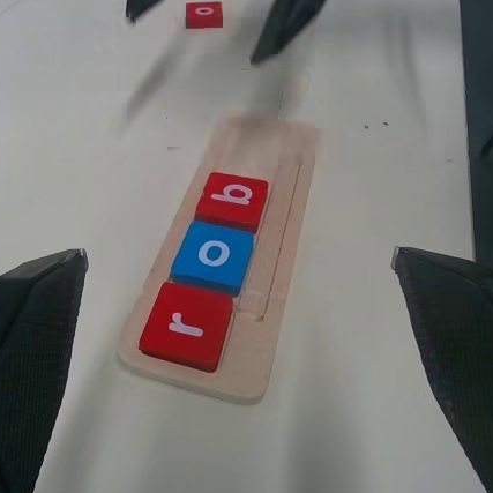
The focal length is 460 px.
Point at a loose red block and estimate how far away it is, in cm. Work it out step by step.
Location: (204, 13)
Opposite edges: (186, 15), (222, 15)
Span in the image = 222 - 186 = 36 px
Physical span ≈ 2.9 cm
Distance = focal length · physical span / span in the image = 460 · 2.9 / 36 = 37.1 cm
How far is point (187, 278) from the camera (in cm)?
19.3
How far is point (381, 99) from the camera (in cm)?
29.2
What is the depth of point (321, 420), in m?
0.162
